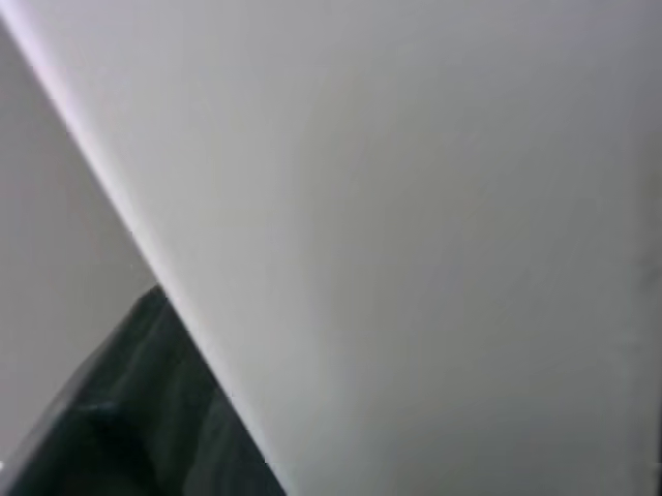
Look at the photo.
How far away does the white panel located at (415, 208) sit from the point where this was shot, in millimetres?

42 mm

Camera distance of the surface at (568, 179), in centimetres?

3.9 cm

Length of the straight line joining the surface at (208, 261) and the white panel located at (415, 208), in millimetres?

26 mm

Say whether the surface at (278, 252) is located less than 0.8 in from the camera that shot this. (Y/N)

N

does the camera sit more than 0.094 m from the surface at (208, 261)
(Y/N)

N

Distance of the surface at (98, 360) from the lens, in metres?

0.060 m

